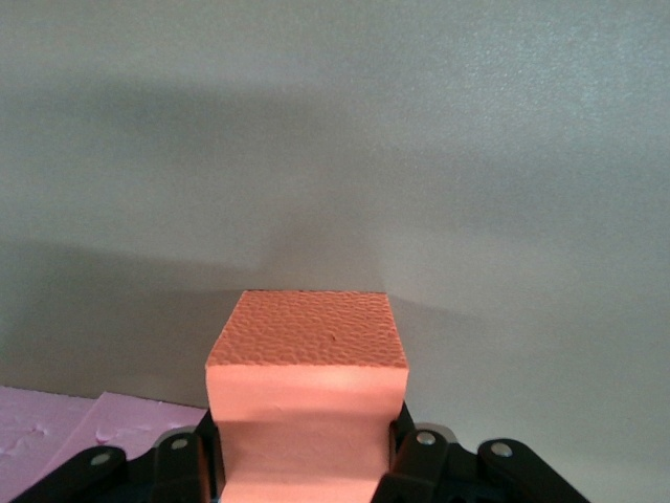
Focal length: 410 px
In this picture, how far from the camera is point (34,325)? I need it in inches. 7.0in
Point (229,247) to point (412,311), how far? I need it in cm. 8.2cm
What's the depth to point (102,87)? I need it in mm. 144mm
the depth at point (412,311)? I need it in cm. 17.5cm
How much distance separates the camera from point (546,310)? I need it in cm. 17.4cm
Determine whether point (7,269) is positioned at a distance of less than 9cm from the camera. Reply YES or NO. NO
